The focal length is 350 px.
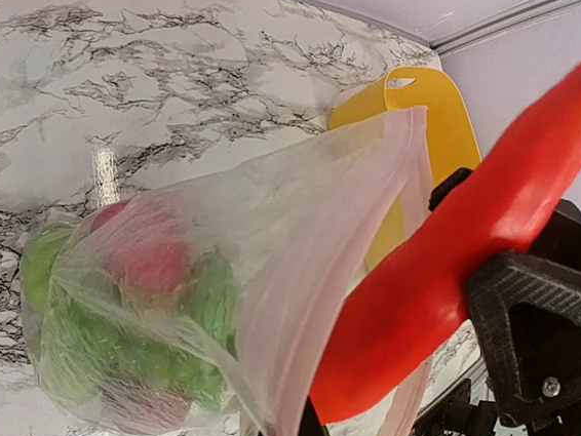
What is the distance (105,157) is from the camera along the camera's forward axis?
0.296m

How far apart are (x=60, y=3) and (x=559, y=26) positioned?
2.702 ft

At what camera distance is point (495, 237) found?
0.240 feet

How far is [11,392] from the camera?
0.716 feet

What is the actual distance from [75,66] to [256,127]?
0.704 feet

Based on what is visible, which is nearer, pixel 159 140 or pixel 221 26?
pixel 159 140

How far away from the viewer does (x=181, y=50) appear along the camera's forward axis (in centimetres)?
34.7

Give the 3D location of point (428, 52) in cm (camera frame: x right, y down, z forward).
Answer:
(29.6, -35.6, 64.9)

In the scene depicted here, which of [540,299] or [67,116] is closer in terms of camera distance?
[540,299]

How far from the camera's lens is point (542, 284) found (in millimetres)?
66

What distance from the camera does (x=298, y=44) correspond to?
0.443 meters

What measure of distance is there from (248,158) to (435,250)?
0.323m

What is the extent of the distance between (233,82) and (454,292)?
1.202 ft

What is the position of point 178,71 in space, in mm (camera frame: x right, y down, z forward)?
(-122, -161, 343)

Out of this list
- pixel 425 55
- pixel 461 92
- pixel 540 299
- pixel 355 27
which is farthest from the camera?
pixel 461 92

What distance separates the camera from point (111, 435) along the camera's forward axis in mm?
265

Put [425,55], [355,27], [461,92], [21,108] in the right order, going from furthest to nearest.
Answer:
[461,92], [425,55], [355,27], [21,108]

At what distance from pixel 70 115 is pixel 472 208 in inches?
13.33

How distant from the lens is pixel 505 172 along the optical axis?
7.5cm

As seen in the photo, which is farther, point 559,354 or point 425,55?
point 425,55

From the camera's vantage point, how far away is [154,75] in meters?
0.328

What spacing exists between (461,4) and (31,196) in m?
0.726

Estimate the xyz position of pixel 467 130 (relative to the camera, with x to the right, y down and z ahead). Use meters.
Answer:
(0.270, -0.134, 0.471)
